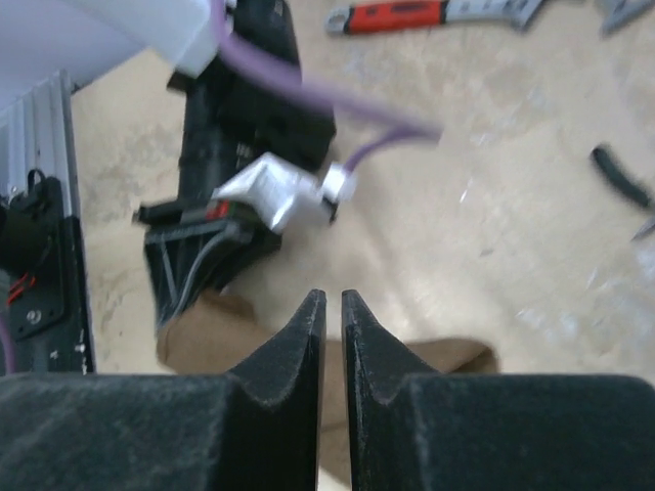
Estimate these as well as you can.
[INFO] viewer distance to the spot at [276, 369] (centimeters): 8.0
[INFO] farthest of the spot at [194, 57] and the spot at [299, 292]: spot at [299, 292]
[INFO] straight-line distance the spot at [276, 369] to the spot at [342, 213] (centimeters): 32.6
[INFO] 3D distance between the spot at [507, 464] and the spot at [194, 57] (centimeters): 29.7
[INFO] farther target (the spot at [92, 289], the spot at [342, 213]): spot at [92, 289]
